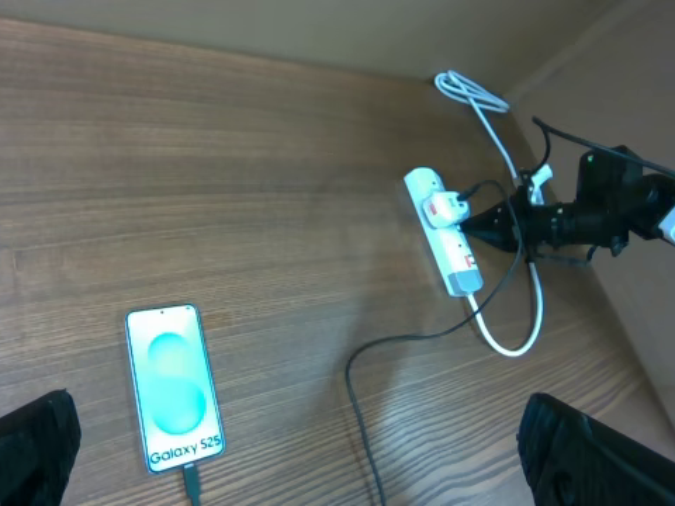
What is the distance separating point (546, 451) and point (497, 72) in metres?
0.98

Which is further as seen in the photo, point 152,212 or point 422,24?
point 422,24

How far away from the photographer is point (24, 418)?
74 mm

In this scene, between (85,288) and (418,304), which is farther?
(418,304)

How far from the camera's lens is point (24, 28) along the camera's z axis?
0.48 metres

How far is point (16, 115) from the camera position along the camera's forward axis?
438mm

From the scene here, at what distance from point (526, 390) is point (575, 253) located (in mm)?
340

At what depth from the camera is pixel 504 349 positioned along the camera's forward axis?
68.7cm

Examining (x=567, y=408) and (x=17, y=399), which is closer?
(x=567, y=408)

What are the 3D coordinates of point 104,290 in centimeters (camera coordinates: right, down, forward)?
(-22.2, 3.5, 41.8)

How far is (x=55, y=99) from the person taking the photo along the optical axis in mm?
468

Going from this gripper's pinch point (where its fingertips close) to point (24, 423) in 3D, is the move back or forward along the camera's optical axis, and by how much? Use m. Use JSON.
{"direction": "back", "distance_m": 0.022}

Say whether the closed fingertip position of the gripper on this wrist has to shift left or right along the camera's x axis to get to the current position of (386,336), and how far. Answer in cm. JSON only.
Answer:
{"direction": "right", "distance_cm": 6.7}

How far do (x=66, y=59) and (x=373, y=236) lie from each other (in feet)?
1.42

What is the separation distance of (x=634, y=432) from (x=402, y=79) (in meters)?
0.72

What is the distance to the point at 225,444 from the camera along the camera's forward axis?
42.2cm

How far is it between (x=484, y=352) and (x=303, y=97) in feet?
1.49

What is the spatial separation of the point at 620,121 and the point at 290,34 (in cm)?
62.8

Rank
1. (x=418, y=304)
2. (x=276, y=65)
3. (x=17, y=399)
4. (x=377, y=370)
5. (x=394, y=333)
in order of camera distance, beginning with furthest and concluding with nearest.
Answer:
(x=276, y=65), (x=418, y=304), (x=394, y=333), (x=377, y=370), (x=17, y=399)

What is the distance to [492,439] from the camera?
0.61 m

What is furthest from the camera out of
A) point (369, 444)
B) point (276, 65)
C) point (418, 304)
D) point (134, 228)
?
point (276, 65)

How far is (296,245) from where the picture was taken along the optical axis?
0.56 m

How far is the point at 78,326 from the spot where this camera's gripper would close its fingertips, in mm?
376

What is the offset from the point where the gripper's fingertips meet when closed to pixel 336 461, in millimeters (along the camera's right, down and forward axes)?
(6, 184, 381)

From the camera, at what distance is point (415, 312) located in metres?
0.62

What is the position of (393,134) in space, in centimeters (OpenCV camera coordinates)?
(9.0, -19.6, 75.8)

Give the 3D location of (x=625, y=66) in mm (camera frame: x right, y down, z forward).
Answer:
(519, -338, 856)
